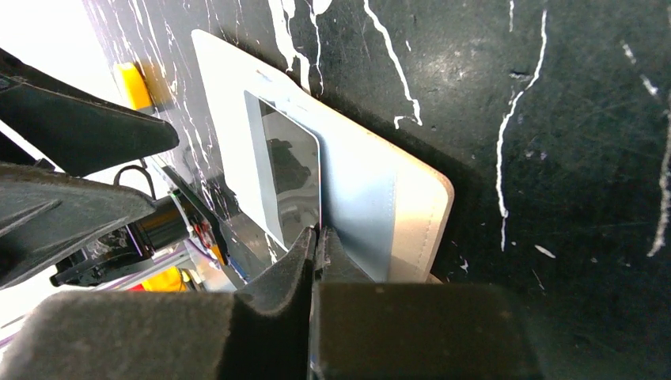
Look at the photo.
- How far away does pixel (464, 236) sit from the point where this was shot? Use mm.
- Approximately 96 mm
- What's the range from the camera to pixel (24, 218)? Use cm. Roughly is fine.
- Approximately 14 cm
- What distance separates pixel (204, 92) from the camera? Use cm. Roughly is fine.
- Approximately 22 cm
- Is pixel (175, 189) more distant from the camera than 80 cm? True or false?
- False
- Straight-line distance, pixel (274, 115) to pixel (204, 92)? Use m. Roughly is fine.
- Approximately 0.11 m
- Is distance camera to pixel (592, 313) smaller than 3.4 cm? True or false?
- False
